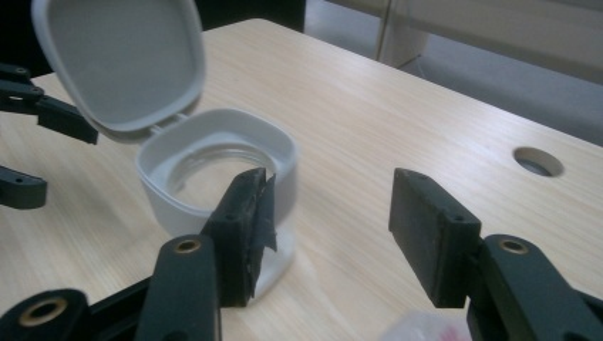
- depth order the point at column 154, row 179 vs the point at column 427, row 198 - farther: The point at column 154, row 179
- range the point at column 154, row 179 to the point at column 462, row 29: 1717mm
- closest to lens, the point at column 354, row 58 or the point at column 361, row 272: The point at column 361, row 272
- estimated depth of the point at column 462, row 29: 1483mm
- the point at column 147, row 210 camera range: 261mm
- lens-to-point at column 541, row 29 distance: 1273mm
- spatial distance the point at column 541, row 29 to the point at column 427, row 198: 1643mm
